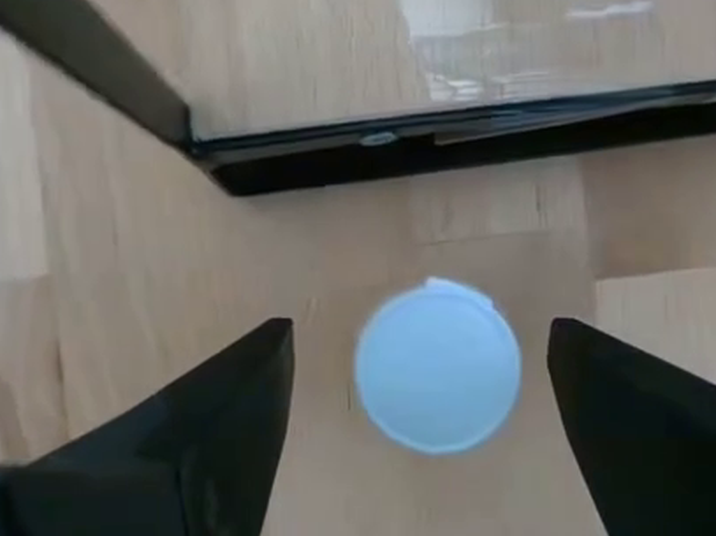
Q: What depth does the camera see the white-capped bottle at (x=435, y=368) at?
[A] 25cm [B] 43cm [C] 15cm [D] 9cm
A: D
